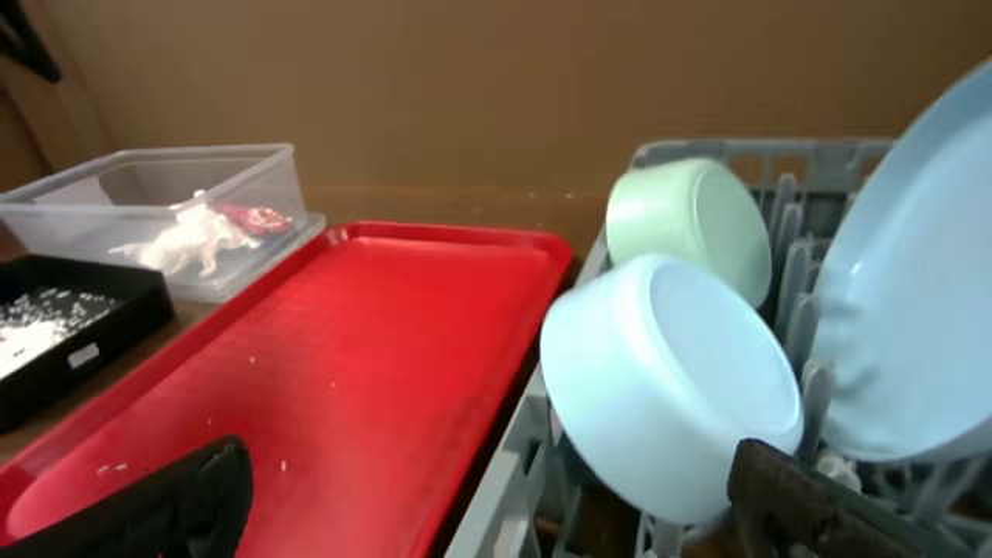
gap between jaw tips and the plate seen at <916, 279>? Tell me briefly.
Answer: Something like 27.8 centimetres.
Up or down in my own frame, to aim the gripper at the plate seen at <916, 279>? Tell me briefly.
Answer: Shift down.
